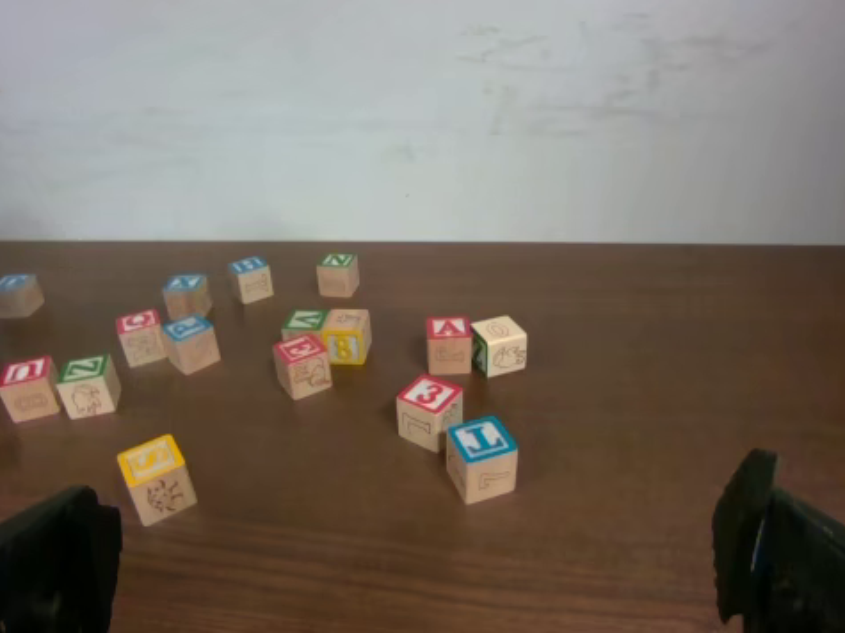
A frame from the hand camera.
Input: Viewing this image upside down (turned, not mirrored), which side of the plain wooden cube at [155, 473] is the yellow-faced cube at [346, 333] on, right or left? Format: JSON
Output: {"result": "left"}
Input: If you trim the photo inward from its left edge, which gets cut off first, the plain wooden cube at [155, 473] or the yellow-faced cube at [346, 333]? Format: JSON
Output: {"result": "the plain wooden cube"}
